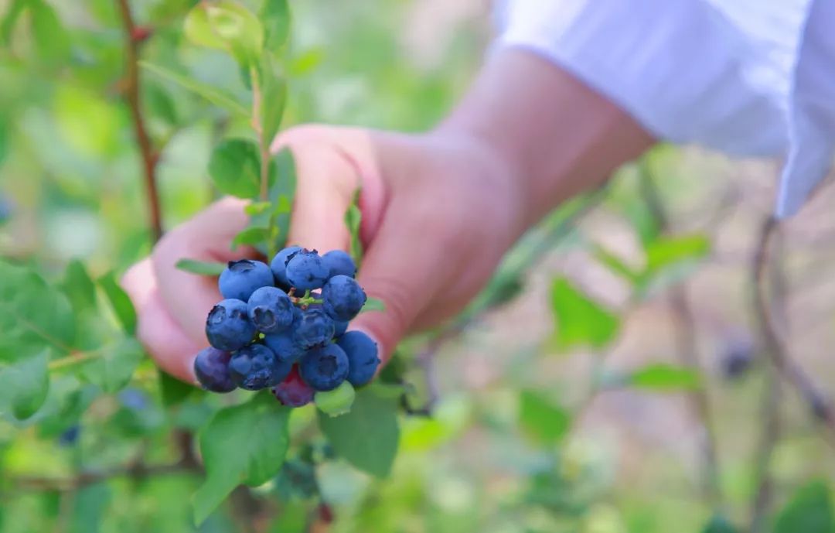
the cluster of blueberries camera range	0.350 metres
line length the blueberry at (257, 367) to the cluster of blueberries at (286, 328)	0.013 metres
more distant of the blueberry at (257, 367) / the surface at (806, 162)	the surface at (806, 162)
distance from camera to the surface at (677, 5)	0.510 metres
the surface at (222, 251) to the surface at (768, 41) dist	0.202 metres
